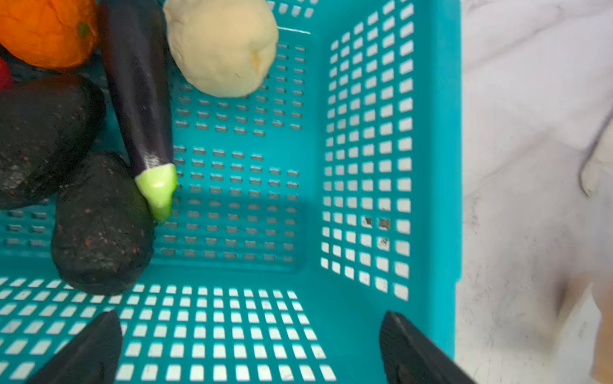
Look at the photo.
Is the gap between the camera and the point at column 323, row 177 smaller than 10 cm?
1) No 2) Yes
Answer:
1) No
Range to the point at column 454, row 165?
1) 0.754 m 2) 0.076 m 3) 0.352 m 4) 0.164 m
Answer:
4) 0.164 m
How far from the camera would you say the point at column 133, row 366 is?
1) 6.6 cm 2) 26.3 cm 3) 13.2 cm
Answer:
3) 13.2 cm
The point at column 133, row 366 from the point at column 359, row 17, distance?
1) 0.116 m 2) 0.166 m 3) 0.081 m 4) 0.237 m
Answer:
4) 0.237 m
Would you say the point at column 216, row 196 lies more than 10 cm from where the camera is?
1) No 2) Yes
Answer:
2) Yes
